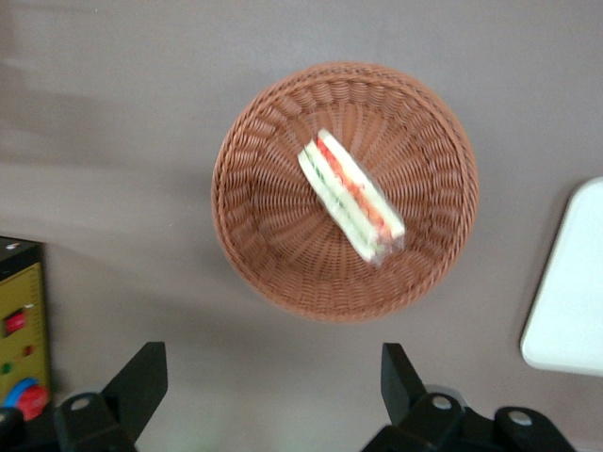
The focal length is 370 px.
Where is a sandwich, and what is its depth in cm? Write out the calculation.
Pixel: (350, 195)
Edges: (329, 213), (371, 181)
Apparent size = √((371 - 329)² + (213 - 181)²) = 53 px
Physical size ≈ 5.2 cm
Distance from the camera = focal length · physical size / apparent size = 370 · 5.2 / 53 = 36.3 cm
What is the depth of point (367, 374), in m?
0.534
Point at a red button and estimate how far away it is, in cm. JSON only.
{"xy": [28, 349], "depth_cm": 48.2}
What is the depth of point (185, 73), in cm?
41.9
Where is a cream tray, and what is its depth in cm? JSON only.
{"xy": [570, 282], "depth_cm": 48.0}
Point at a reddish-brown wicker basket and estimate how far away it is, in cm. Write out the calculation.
Pixel: (246, 246)
Edges: (251, 285), (438, 98)
Apparent size = √((438 - 251)² + (285 - 98)²) = 264 px
Physical size ≈ 28.8 cm
Distance from the camera = focal length · physical size / apparent size = 370 · 28.8 / 264 = 40.4 cm
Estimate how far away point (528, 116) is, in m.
0.422
